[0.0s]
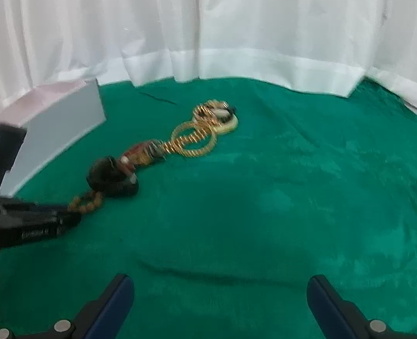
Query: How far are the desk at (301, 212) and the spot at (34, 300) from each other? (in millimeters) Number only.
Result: 307
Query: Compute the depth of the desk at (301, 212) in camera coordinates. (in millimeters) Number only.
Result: 246
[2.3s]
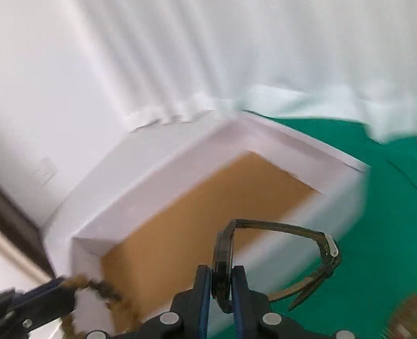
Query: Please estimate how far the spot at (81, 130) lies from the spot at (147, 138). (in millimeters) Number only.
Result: 311
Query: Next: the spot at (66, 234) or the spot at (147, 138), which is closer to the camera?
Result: spot at (66, 234)
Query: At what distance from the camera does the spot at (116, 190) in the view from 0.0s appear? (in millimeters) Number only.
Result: 283
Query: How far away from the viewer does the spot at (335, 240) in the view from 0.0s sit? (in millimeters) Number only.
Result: 211
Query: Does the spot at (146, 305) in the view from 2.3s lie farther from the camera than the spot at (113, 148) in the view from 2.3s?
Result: No
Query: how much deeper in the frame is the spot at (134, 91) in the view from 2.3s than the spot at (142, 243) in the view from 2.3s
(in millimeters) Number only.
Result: 498
